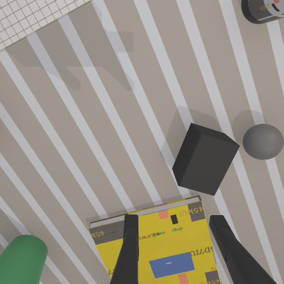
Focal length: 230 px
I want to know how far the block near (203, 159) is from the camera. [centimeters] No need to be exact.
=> 25
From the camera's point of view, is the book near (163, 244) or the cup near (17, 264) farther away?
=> book
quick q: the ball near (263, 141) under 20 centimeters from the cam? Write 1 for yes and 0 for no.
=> 0
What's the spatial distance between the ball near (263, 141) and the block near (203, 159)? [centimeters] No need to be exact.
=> 7
